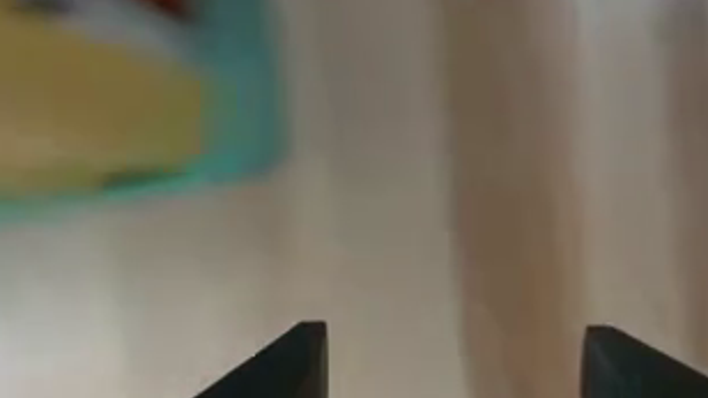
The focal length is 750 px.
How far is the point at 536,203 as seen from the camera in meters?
0.246

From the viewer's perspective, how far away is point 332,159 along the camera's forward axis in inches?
10.60

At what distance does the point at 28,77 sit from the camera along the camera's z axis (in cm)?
16.2

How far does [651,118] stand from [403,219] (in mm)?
88

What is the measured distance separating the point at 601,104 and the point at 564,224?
41 millimetres

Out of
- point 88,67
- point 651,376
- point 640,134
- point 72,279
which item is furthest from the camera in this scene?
point 72,279

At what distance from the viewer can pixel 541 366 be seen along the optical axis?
0.793 feet

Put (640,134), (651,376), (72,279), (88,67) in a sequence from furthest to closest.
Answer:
(72,279) → (640,134) → (88,67) → (651,376)

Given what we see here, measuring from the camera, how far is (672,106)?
0.767ft

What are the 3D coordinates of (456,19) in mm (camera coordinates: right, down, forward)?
(35, -61, 258)

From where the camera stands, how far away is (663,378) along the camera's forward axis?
84 millimetres

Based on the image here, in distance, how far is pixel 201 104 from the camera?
0.738 feet

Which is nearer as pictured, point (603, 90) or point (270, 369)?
point (270, 369)

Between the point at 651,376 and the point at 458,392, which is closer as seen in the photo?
the point at 651,376

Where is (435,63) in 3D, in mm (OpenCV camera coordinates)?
(28, -46, 259)

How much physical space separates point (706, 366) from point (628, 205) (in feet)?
0.184

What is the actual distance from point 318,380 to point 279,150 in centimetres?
18.9

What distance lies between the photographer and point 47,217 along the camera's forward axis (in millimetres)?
308

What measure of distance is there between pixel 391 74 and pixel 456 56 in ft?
0.077

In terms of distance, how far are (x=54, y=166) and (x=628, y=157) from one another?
0.569 feet

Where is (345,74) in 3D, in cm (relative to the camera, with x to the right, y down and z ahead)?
(-0.2, -4.4, 26.9)

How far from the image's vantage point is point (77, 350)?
0.984 ft
